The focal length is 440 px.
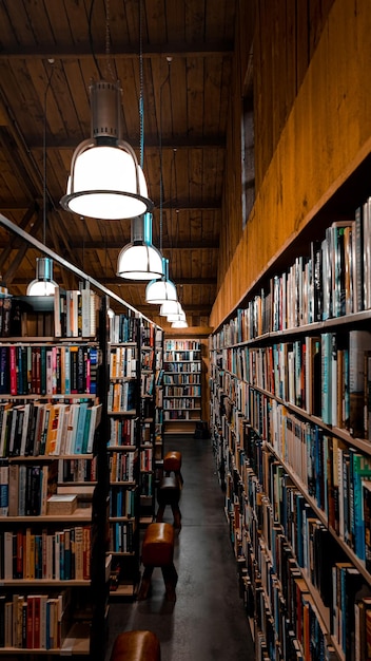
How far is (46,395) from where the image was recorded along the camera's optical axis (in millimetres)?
2648

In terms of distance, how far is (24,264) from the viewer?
1032 centimetres

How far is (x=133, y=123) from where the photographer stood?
6.38m

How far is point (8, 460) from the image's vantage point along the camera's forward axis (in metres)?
2.55

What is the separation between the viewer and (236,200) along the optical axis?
5.32m

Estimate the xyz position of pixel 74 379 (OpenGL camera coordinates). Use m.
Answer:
(-0.68, -0.30, -2.72)

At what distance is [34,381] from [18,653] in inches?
60.4

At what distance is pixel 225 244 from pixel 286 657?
6.26 meters

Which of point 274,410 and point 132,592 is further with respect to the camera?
point 132,592

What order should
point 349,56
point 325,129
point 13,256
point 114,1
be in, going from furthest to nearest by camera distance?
point 13,256
point 114,1
point 325,129
point 349,56

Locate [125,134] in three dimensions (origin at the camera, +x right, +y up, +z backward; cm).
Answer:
(-87, 285, -648)

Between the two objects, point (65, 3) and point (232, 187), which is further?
point (232, 187)

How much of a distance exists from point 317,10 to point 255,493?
2.74 m

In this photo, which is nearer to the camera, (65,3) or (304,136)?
(304,136)

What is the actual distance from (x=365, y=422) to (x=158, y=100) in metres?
5.89

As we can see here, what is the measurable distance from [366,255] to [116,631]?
3.47 metres

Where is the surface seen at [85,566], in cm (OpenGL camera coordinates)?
(-58, -138, -260)

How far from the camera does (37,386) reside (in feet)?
8.70

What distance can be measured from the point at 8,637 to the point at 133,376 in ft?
7.51

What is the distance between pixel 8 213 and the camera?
872 centimetres

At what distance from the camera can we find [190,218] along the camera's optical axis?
902cm

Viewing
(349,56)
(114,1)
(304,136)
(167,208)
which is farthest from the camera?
(167,208)

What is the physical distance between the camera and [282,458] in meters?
2.26
